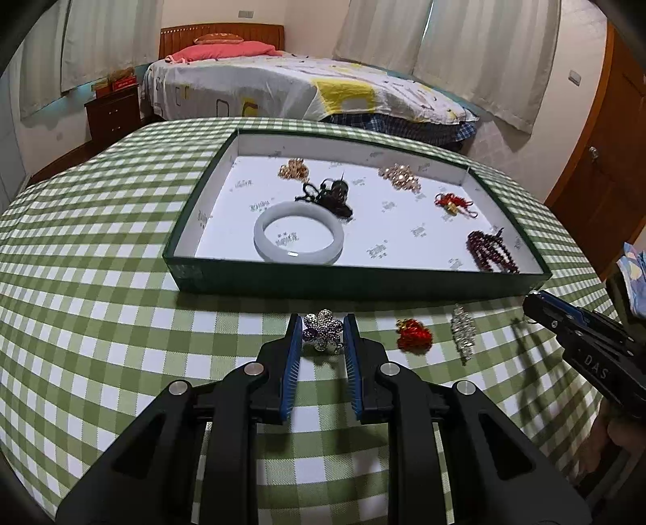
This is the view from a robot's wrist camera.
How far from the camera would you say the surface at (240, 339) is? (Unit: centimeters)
It's 13.4 cm away.
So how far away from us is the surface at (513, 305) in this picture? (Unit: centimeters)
Maybe 18.5 cm.
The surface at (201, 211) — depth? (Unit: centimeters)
The camera is 17.9 cm from the surface at (201, 211).
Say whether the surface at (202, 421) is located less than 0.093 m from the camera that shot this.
yep
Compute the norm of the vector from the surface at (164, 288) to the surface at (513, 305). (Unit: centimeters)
It's about 29.5 cm.
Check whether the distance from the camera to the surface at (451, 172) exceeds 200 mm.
yep
